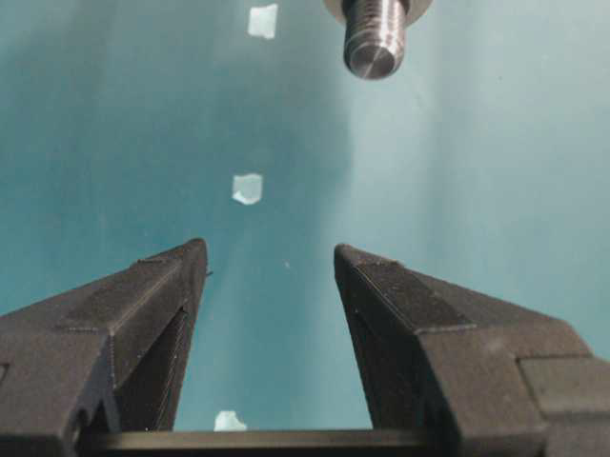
**What depth does the camera see pixel <44, 156> at? (in mm) Use a full sentence.**
The distance between the lens and pixel <44, 156> is 239 mm.

**what is distance of pixel <388, 99> to the camera
(in mm) Use a full sentence.**
Pixel <388, 99> appears at a camera distance of 272 mm.

**In three-dimensional space, how far apart are pixel <388, 99> and pixel <44, 156>? (in mm) Use a full sentence.**
In the real scene, pixel <388, 99> and pixel <44, 156> are separated by 148 mm, point to point.

**Quick check: how far is pixel <434, 328> from pixel <561, 77>? (in mm) Use a full sentence.**
The direct distance between pixel <434, 328> and pixel <561, 77> works out to 252 mm.

**depth from camera for pixel <580, 125>
(in mm) Use a full sentence.**
The distance between the lens and pixel <580, 125> is 284 mm.

**Estimate the camera's range to pixel <254, 44>. (in mm) Use a full sentence.**
In this image, the depth of pixel <254, 44> is roughly 271 mm.

**What is the distance between the camera and pixel <434, 328>? (in mm) Use a full sentence.**
The image puts pixel <434, 328> at a depth of 82 mm.

**Depth estimate for pixel <197, 113>, please. (in mm) Use a full sentence.**
The camera is separated from pixel <197, 113> by 255 mm.

